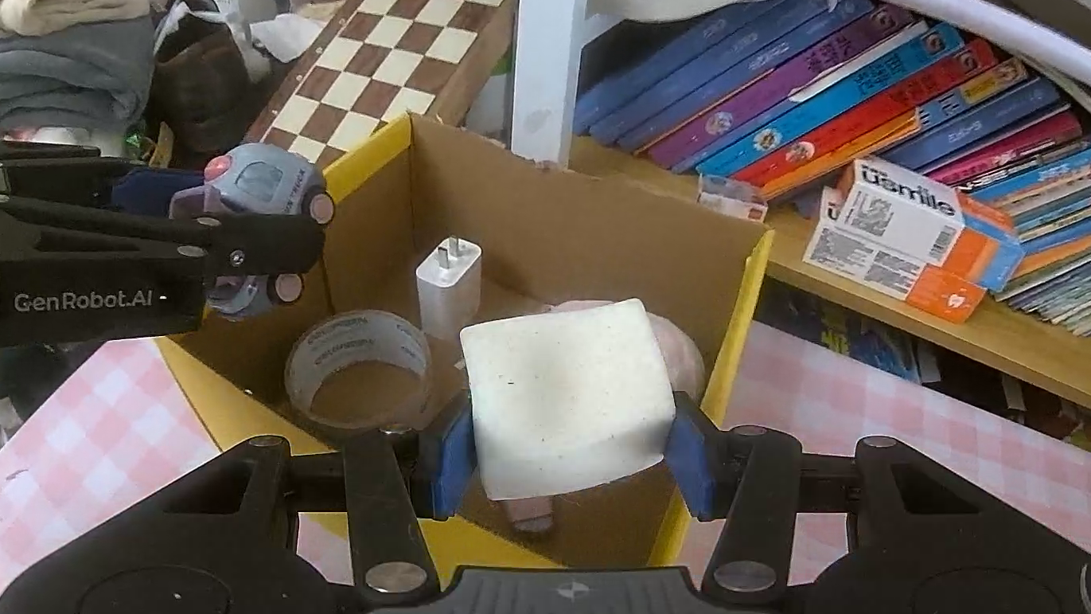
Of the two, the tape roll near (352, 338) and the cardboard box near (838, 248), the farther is the cardboard box.
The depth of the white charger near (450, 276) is 13.9 inches.
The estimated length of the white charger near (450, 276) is 2.6 inches.
